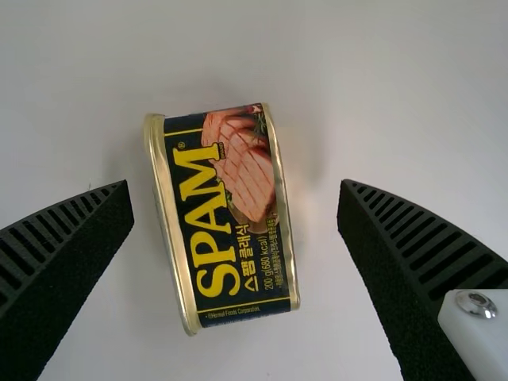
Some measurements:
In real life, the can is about 0.088 meters long.
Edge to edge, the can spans 0.052 meters.
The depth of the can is 0.123 meters.
